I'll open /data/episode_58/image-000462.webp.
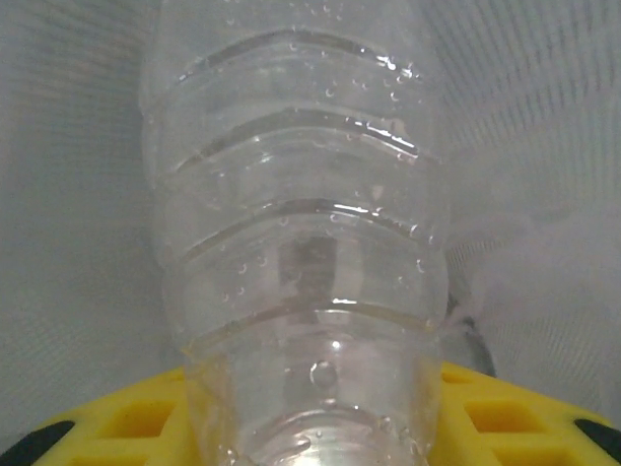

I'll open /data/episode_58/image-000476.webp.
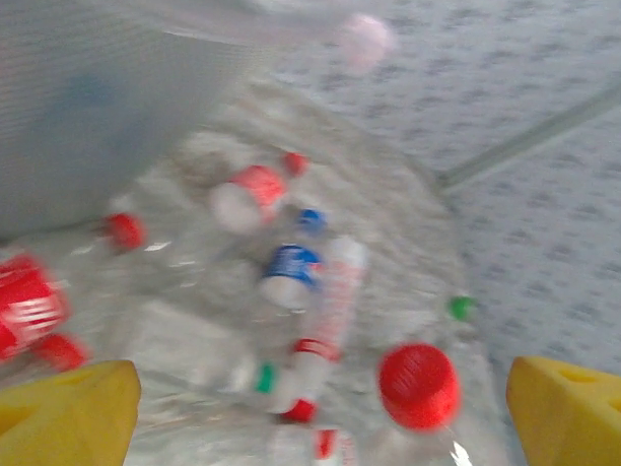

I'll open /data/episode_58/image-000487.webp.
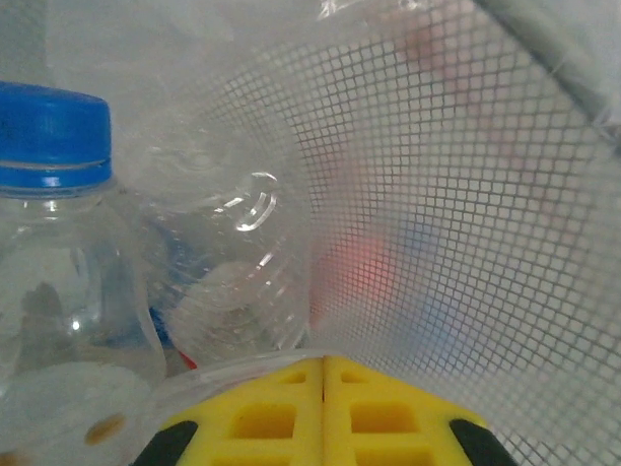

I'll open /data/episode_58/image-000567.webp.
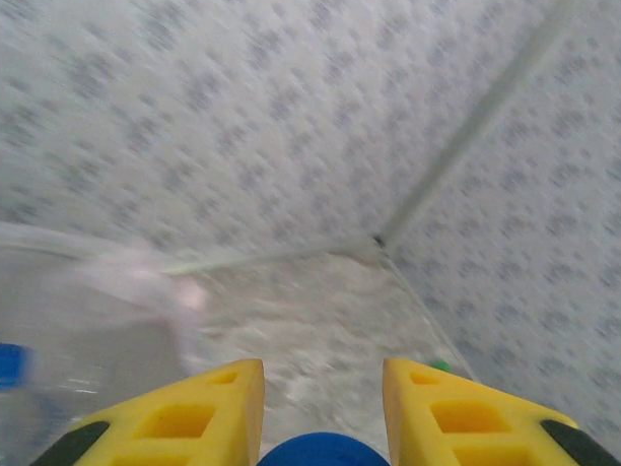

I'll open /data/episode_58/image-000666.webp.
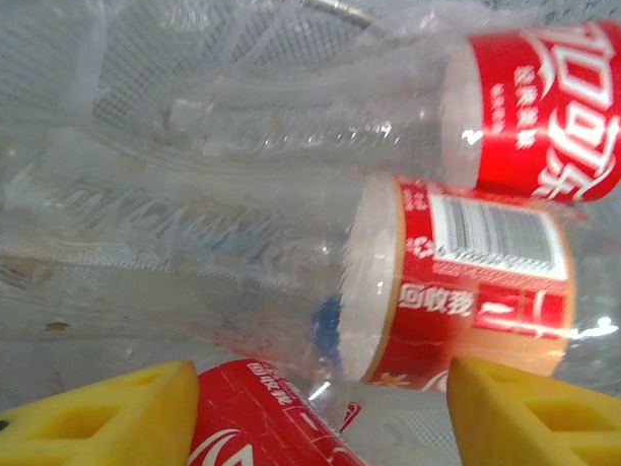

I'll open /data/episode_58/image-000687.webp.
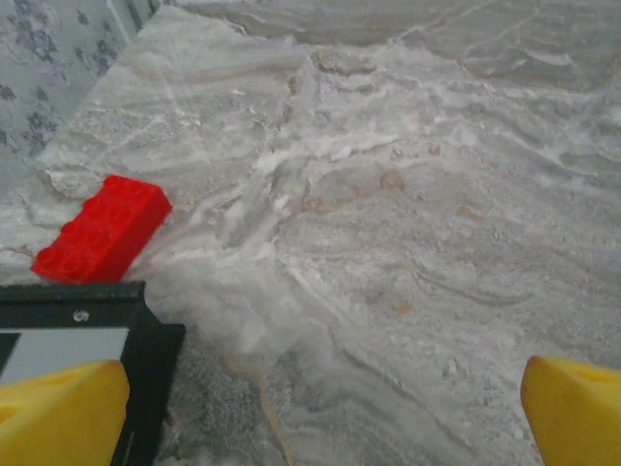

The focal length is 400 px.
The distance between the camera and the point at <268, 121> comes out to 25.9 centimetres.
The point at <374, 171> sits 22.1 centimetres from the camera.
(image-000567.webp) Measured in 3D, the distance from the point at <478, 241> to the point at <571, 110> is 28.5 centimetres.
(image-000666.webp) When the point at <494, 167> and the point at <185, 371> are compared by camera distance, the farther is the point at <494, 167>.
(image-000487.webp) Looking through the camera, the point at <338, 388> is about 7.4 centimetres away.
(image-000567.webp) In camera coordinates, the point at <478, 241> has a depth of 80.5 centimetres.
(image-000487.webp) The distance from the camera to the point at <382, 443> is 5.7 centimetres.
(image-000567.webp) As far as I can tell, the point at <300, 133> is 59.2 centimetres from the camera.
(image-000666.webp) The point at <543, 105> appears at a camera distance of 11.3 centimetres.
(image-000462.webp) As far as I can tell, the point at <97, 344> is 34.0 centimetres from the camera.
